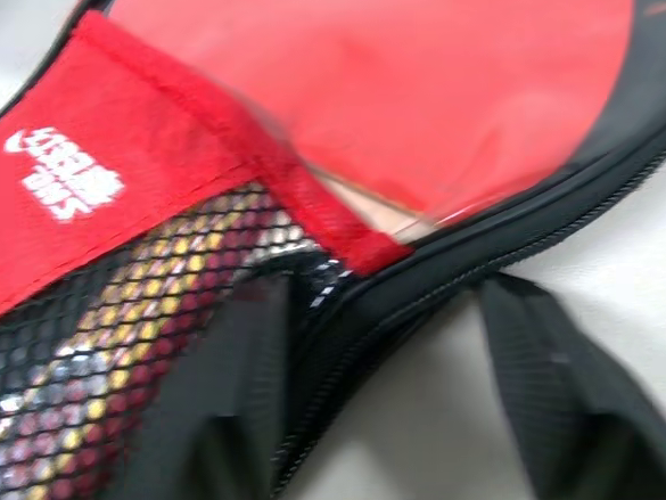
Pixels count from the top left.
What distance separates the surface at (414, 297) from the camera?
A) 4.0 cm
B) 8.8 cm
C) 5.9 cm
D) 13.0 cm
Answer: B) 8.8 cm
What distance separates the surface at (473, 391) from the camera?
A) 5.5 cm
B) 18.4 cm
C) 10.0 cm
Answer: C) 10.0 cm
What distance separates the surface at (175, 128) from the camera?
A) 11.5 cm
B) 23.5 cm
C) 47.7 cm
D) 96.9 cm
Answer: A) 11.5 cm
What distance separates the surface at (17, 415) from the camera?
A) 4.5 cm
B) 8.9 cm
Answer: B) 8.9 cm
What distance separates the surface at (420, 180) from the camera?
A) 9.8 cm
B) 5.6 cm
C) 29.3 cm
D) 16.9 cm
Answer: A) 9.8 cm
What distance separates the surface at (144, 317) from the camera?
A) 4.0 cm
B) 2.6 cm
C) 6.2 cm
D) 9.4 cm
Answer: D) 9.4 cm
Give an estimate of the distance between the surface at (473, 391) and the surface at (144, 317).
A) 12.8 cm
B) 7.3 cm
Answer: B) 7.3 cm
